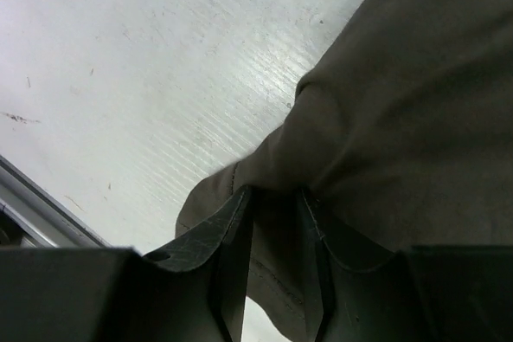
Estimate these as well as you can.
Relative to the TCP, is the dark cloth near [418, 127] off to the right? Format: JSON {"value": true}
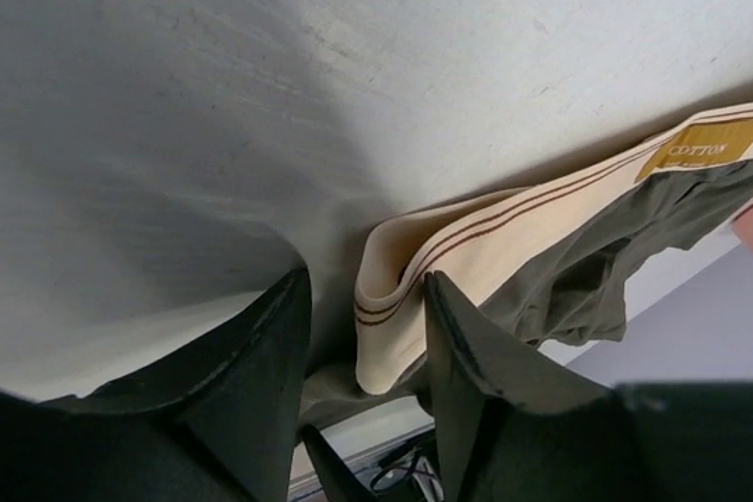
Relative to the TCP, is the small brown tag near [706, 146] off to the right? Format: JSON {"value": true}
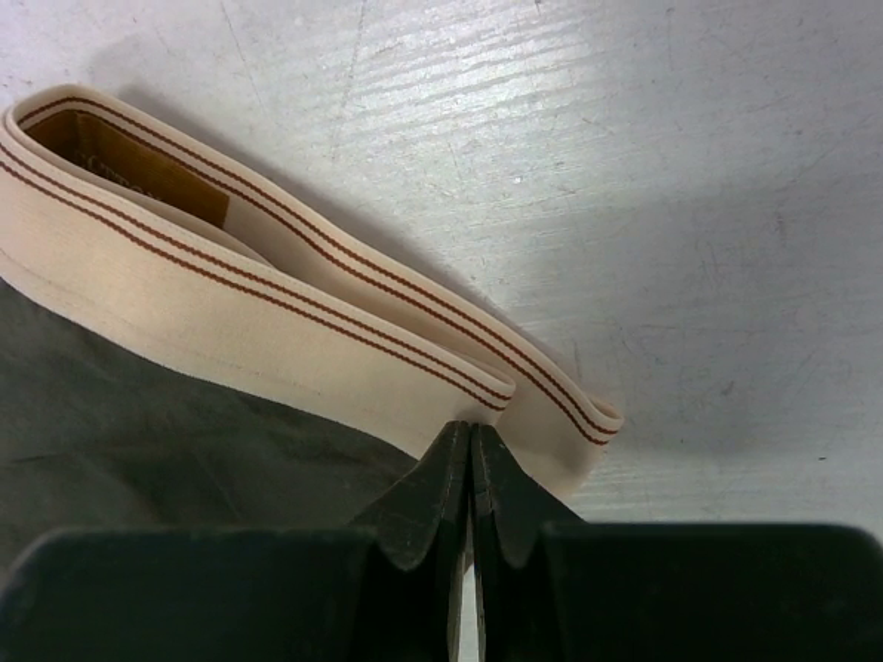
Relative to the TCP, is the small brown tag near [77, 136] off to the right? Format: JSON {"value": false}
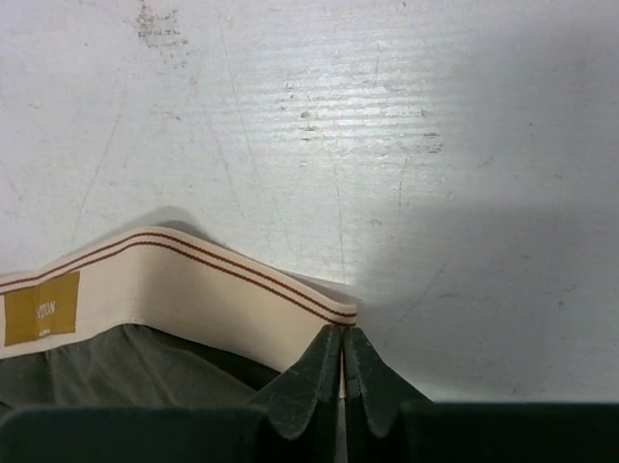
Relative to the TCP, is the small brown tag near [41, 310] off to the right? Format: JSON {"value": false}
